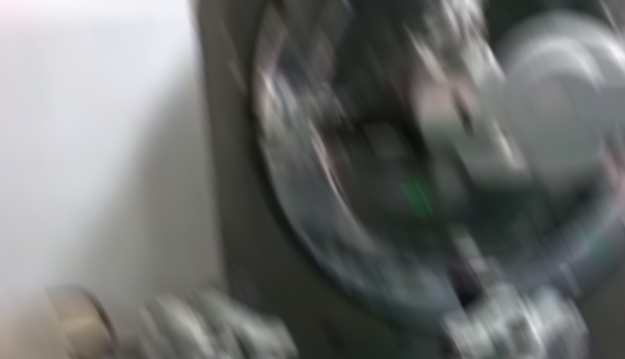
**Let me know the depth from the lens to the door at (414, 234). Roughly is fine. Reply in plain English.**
The estimated depth of the door at (414, 234) from the camera is 24 in.

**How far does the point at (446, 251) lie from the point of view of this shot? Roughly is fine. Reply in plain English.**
The point at (446, 251) appears at a camera distance of 23 in.

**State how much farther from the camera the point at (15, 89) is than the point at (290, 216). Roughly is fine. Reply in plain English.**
The distance from the camera to the point at (15, 89) minus the distance to the point at (290, 216) comes out to 25 in.

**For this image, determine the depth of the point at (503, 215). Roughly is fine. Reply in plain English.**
The point at (503, 215) sits 24 in from the camera.

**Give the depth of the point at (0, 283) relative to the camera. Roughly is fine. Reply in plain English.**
The point at (0, 283) is at a depth of 48 in.

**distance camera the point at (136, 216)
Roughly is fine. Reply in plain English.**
From the viewpoint of this photo, the point at (136, 216) is 49 in away.

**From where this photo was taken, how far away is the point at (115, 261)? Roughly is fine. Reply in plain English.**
The camera sees the point at (115, 261) at a depth of 49 in.

